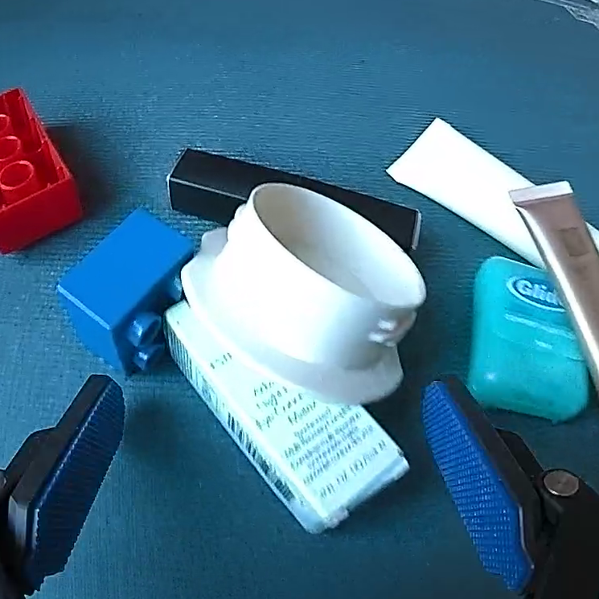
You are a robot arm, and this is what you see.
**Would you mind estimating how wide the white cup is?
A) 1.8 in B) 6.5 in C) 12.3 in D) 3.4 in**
A

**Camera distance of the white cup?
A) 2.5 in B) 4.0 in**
B

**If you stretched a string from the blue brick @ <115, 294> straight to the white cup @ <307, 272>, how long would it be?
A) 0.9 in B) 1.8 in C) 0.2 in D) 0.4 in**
B

